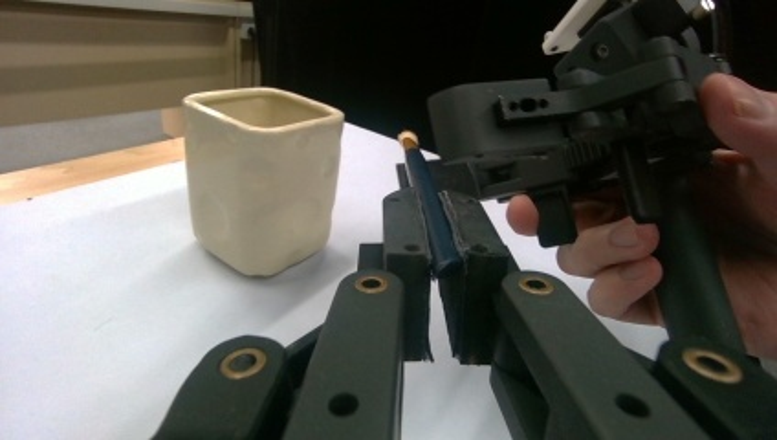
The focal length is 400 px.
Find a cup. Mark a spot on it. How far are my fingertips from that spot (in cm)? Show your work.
Where the fingertips would meet: pixel (423, 227), depth ≈ 11.2 cm
Cup: pixel (262, 132), depth ≈ 21.9 cm
Ahead = object depth - fingertip depth = 21.9 - 11.2 = 10.7 cm
Right of the fingertips ≈ -7.9 cm
Down from the fingertips ≈ -5.0 cm
Distance = √(ahead² + right² + down²) = √(10.7² + (-7.9)² + (-5.0)²) = 14.2 cm
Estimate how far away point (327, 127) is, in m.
0.256
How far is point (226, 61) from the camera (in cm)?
176.7
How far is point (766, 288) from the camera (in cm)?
15.5
